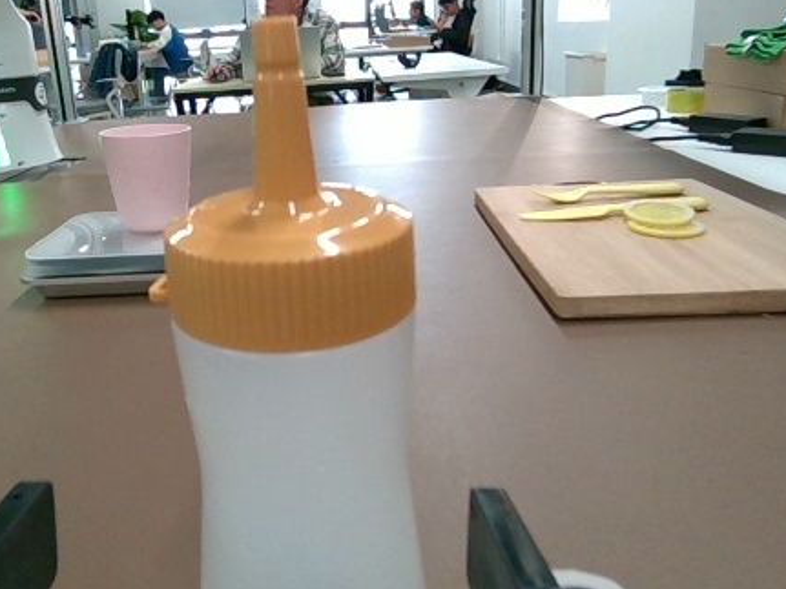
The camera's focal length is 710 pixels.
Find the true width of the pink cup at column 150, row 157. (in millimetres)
64 mm

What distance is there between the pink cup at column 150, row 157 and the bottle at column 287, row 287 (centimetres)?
46.4 cm

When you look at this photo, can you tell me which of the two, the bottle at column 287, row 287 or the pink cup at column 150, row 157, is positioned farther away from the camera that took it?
the pink cup

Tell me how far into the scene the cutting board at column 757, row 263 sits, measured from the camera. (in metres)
0.506 m

